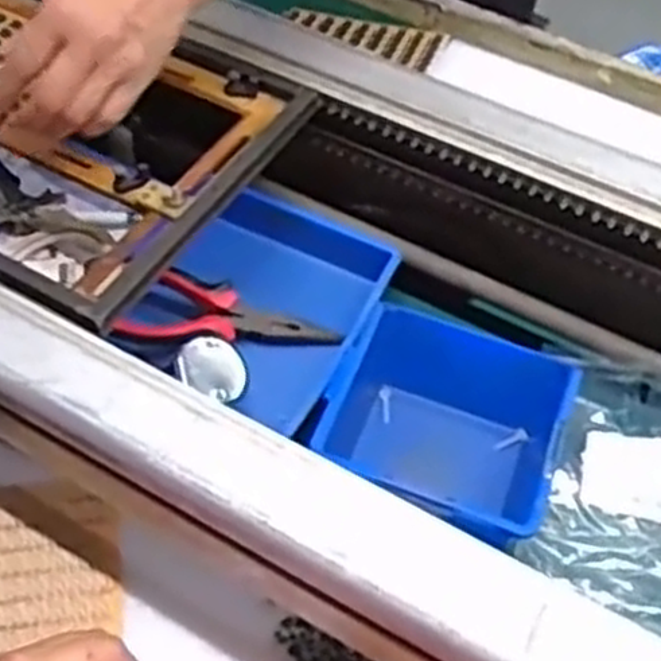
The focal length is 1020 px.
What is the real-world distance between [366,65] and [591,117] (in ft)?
0.606

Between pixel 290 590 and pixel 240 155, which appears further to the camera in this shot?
pixel 240 155

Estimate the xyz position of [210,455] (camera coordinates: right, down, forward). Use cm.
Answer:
(-5.4, 5.6, 45.2)

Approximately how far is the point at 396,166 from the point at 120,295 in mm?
214

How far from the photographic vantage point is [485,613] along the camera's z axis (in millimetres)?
414

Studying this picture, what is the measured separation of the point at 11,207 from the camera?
644 millimetres

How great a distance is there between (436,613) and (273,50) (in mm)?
401

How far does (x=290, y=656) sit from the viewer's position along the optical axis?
0.507 metres

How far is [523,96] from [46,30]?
0.372m

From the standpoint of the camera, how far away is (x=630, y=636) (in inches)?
16.26

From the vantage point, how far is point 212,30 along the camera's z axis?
638mm

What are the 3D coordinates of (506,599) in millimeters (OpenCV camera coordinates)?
(71, 108, 418)

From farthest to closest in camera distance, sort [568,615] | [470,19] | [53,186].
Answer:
[470,19], [53,186], [568,615]

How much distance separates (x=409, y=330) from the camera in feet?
2.022

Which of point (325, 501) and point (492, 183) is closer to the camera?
point (325, 501)

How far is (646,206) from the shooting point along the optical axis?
0.582 meters

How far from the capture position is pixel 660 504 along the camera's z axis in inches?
23.02

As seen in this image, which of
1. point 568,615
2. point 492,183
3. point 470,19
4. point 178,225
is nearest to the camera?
point 568,615

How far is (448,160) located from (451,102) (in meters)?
0.038

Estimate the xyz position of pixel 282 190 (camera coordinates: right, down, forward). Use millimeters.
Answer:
(-32, -92, 672)

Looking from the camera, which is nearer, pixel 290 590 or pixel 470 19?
pixel 290 590

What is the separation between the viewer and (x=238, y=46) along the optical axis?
0.651m

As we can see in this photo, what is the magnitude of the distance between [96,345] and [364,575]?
0.558ft
